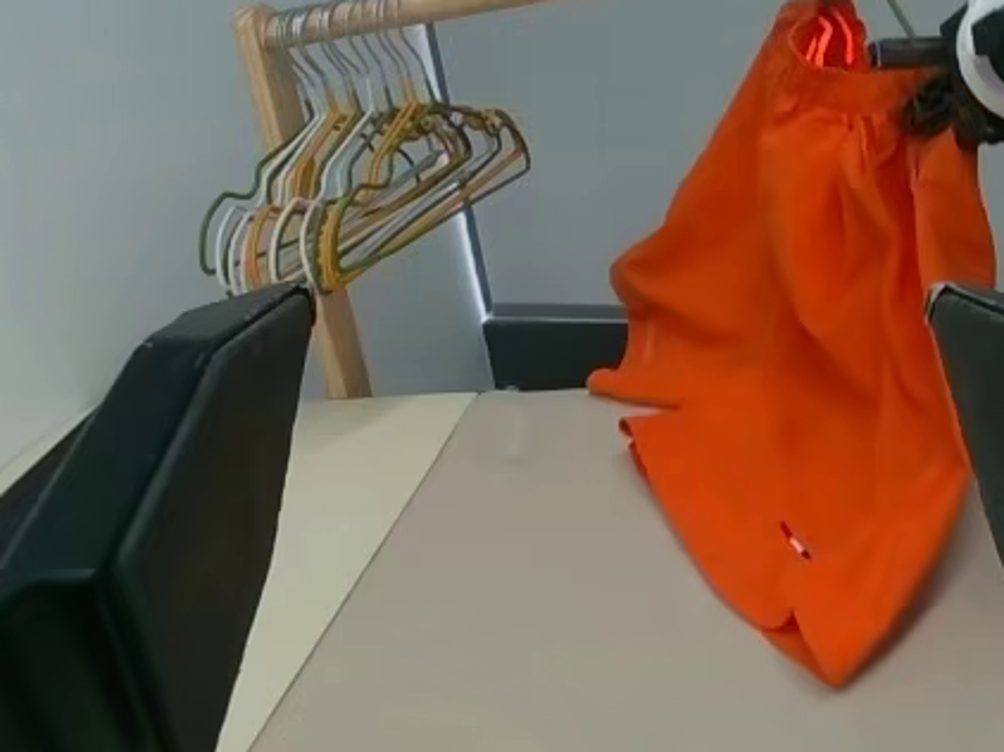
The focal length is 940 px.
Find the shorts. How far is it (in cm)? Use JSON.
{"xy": [795, 336], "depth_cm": 61.1}
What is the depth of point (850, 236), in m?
0.544
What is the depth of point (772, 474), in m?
0.558
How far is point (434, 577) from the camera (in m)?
0.548
